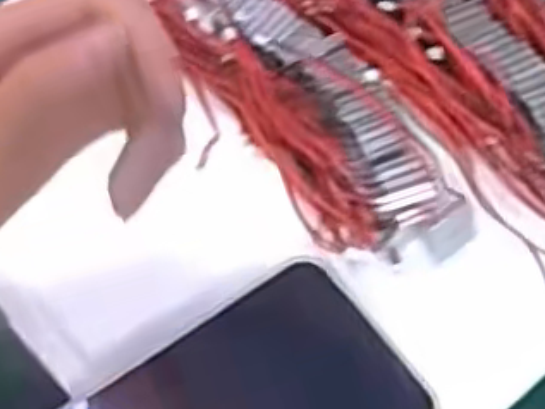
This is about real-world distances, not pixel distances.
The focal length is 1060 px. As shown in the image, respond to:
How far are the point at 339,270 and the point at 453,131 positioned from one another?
0.074 metres

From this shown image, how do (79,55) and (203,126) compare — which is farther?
(203,126)

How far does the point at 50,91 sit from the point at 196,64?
0.438 feet

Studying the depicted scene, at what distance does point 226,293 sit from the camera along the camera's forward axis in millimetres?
386

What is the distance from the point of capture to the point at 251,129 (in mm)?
410

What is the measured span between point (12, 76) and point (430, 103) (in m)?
0.183

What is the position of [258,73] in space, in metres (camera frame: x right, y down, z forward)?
(-0.006, -0.051, 0.410)

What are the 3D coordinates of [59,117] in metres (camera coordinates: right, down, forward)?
(-0.060, -0.025, 0.297)

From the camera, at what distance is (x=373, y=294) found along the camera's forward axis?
0.376 metres

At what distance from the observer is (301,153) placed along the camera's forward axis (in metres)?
0.404

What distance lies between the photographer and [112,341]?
0.380 metres

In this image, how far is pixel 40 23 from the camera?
0.282 meters

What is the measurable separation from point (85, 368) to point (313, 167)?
0.113 metres

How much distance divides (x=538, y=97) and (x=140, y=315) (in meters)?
0.170

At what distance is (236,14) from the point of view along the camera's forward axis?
0.420 metres

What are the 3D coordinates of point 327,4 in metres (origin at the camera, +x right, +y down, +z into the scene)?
(0.021, -0.079, 0.420)

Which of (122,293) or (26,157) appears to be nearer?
(26,157)

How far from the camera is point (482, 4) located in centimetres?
42.2

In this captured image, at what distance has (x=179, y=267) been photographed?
1.309ft

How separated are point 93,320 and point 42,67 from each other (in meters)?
0.131
